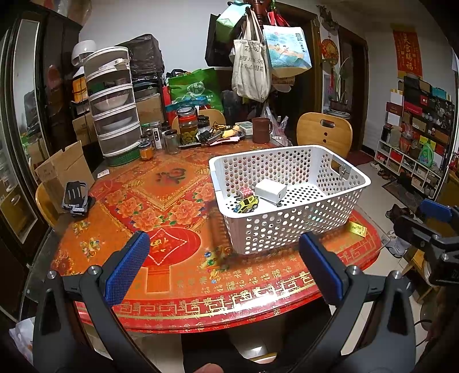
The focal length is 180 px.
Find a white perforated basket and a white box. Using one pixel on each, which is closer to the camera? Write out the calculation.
White perforated basket: pixel (321, 198), depth ≈ 24.6 cm
White box: pixel (271, 190), depth ≈ 36.7 cm
Comparison: 24.6 < 36.7
Closer to the camera: white perforated basket
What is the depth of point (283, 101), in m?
1.157
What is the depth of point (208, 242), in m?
0.354
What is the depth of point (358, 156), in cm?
230.9
